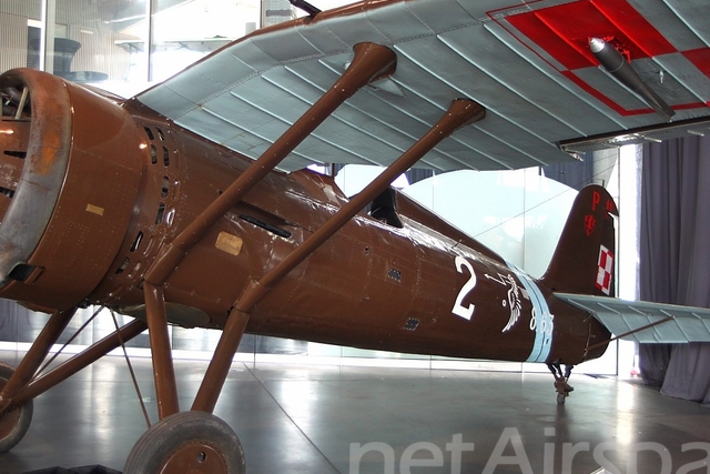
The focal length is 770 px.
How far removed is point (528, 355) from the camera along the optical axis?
20.6 ft

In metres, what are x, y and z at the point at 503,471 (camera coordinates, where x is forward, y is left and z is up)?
(5.00, -0.95, -1.50)

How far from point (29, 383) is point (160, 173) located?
6.42 feet

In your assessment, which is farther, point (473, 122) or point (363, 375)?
point (363, 375)

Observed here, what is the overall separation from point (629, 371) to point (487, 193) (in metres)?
2.82

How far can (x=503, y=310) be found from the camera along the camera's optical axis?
5.81m

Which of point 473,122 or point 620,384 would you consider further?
point 620,384

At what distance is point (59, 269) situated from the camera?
3608 mm

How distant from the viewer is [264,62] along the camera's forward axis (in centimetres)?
420

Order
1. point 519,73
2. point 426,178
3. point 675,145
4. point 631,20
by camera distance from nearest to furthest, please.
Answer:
point 631,20 → point 519,73 → point 675,145 → point 426,178

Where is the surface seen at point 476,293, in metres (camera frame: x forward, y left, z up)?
(5.55, -0.87, -0.40)

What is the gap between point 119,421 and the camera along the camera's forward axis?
19.7 feet

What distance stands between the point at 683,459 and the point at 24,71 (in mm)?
4886

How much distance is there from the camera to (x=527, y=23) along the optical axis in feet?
11.6

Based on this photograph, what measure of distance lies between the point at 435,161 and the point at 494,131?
80 cm

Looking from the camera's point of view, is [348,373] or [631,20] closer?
[631,20]

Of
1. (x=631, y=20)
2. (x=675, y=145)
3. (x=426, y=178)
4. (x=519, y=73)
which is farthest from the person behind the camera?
(x=426, y=178)

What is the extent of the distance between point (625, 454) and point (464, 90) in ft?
9.63

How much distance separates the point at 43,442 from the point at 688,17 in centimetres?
468

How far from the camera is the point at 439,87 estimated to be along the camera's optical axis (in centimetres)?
431

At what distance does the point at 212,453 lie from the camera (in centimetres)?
363

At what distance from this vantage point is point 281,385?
27.1 feet

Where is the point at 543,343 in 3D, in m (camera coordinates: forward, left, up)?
(6.39, -1.54, -0.87)
